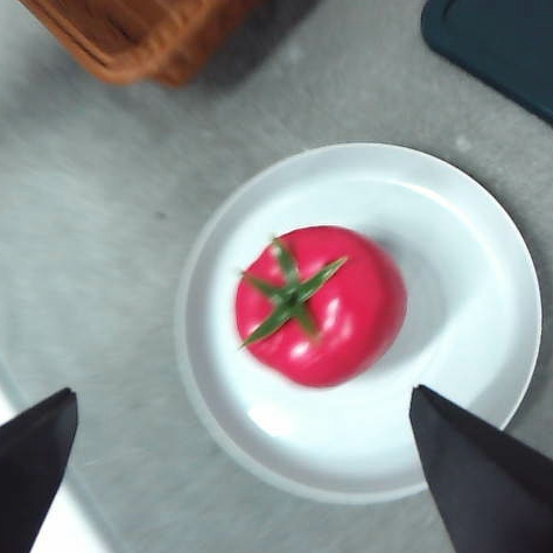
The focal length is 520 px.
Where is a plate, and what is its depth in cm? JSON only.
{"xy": [211, 350], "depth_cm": 30.4}
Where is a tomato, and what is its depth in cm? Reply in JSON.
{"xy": [320, 306], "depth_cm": 23.2}
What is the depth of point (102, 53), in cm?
31.7
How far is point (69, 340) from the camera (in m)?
0.348
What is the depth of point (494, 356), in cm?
25.4
